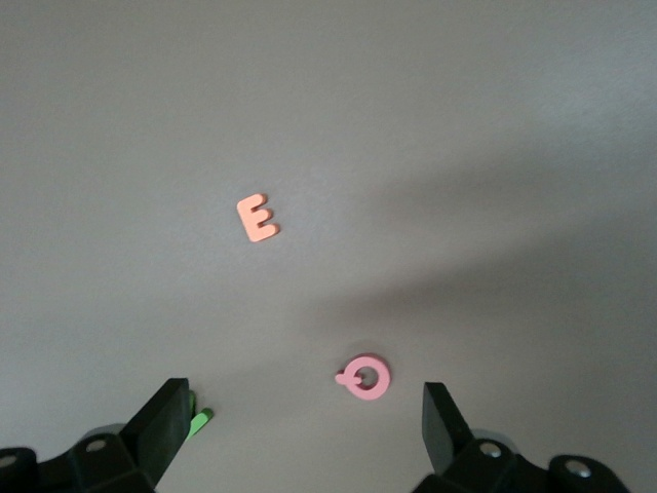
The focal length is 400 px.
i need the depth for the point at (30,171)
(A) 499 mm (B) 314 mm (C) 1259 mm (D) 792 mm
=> (B)
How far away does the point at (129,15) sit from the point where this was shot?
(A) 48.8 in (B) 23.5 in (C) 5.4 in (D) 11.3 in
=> (D)
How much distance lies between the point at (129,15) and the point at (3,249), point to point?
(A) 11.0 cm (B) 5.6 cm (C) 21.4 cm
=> (C)
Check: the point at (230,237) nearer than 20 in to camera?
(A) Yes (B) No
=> (A)
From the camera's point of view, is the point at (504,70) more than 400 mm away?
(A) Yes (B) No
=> (B)
